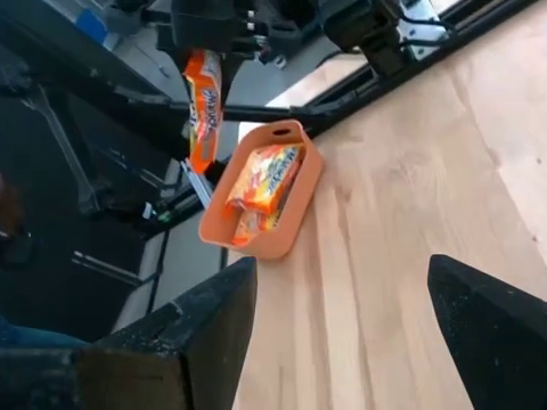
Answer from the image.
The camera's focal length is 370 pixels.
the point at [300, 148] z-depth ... 20.7 inches
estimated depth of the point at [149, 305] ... 93.2 inches
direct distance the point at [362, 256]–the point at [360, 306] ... 2.4 inches
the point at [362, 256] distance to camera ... 17.1 inches
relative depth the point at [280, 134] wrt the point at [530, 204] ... 9.6 inches
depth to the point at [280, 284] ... 20.0 inches
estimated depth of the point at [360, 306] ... 15.9 inches
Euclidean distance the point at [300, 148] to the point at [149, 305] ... 83.9 inches
